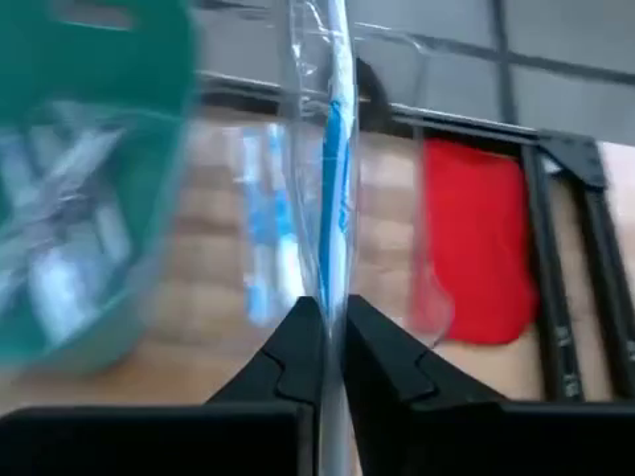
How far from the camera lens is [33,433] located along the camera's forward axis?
0.033 meters

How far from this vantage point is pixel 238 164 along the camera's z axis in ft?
1.236

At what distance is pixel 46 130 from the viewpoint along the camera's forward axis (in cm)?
35.0

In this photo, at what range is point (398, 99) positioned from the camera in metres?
0.401

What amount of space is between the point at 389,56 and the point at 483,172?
139 millimetres

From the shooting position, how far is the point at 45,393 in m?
0.275

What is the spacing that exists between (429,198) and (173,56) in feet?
0.811

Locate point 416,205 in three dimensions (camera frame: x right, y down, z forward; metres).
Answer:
(0.087, -0.029, 0.385)

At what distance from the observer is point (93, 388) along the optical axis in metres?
0.282

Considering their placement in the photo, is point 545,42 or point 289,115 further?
point 545,42

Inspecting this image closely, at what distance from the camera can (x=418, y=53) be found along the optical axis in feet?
1.361

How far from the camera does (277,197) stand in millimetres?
364

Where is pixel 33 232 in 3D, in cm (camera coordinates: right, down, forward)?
(-21.2, -0.5, 30.6)

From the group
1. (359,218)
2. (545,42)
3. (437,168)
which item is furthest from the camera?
(545,42)

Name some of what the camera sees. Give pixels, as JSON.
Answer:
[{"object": "wrapped toothbrush", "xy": [328, 158]}]

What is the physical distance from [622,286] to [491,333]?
0.121m

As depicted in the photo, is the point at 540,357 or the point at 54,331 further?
the point at 540,357

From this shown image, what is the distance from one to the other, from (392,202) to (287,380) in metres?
0.332
